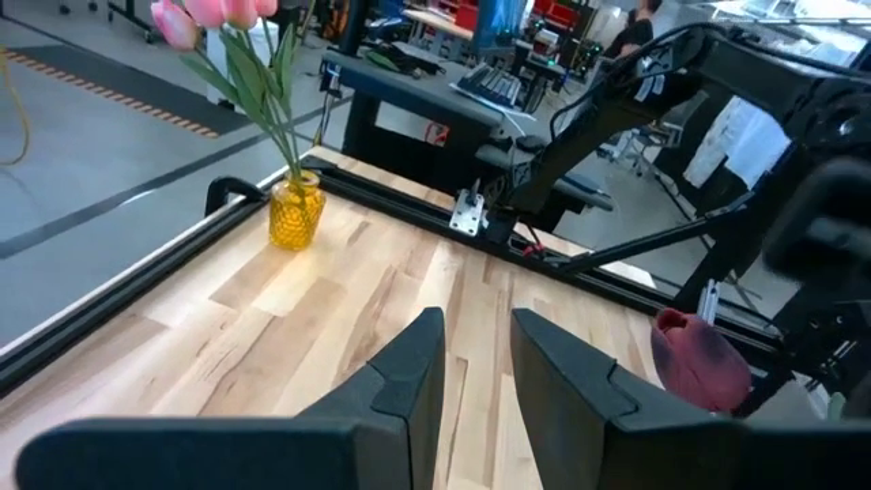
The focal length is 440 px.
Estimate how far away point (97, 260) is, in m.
1.641
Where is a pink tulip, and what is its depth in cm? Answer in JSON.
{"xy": [177, 26], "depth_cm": 42.9}
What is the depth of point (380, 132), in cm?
172.4
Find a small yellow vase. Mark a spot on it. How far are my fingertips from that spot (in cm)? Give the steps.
Where the fingertips would meet: pixel (480, 326), depth ≈ 11.0 cm
Small yellow vase: pixel (297, 199), depth ≈ 59.4 cm
Ahead = object depth - fingertip depth = 59.4 - 11.0 = 48.4 cm
Right of the fingertips ≈ -20.2 cm
Down from the fingertips ≈ -8.6 cm
Distance = sqrt(ahead^2 + right^2 + down^2) = sqrt(48.4^2 + (-20.2)^2 + (-8.6)^2) = 53.1 cm
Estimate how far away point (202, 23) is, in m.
0.431
